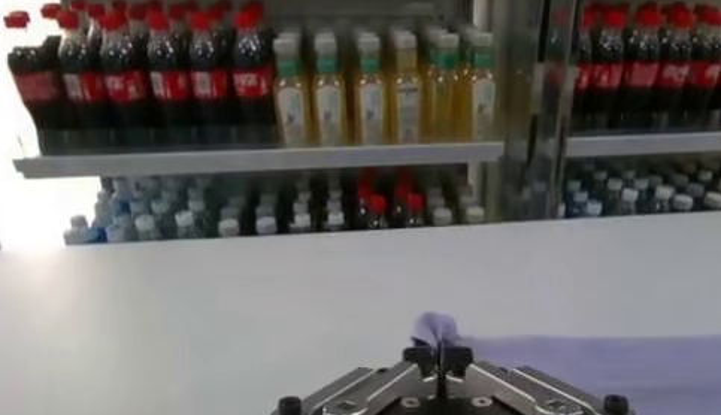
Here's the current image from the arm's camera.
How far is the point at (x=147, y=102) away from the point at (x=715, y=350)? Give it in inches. ~35.9in
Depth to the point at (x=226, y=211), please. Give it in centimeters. ~106.0cm
